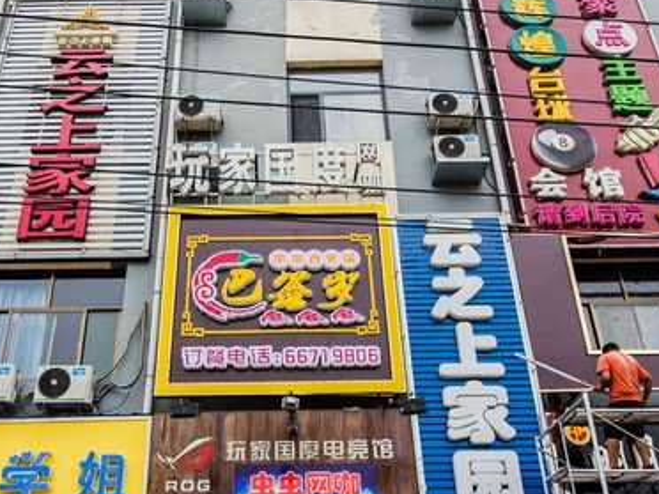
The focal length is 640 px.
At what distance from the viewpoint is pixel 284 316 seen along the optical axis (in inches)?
370

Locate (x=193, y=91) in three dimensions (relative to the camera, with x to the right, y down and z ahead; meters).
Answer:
(-2.61, -2.89, 12.25)

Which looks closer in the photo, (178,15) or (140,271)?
(140,271)

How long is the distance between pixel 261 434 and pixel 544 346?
4.36m

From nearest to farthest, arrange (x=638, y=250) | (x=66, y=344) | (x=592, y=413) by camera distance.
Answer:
(x=592, y=413) < (x=66, y=344) < (x=638, y=250)

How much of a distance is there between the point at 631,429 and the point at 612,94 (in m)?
6.12

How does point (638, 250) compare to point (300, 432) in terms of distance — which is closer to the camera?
point (300, 432)

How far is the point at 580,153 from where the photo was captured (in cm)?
1150

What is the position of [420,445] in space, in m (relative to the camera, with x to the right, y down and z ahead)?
(1.22, 2.73, 8.63)

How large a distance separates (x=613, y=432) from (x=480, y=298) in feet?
8.49

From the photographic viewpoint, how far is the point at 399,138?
12069 mm

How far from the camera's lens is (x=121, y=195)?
10.6 meters

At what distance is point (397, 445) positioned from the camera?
8523mm

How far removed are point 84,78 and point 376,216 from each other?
6.08 m

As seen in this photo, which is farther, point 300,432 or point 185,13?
point 185,13

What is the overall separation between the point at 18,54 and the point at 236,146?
472cm

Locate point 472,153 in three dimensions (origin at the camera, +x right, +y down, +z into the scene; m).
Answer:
(2.30, -1.49, 11.26)

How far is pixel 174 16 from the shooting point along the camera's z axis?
13217 millimetres

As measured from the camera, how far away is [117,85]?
11.9m

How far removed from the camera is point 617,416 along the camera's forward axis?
8728 mm

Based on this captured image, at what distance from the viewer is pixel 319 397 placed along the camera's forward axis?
9014mm

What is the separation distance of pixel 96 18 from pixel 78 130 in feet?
9.02

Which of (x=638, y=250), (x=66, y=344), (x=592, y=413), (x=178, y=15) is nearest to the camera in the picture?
(x=592, y=413)
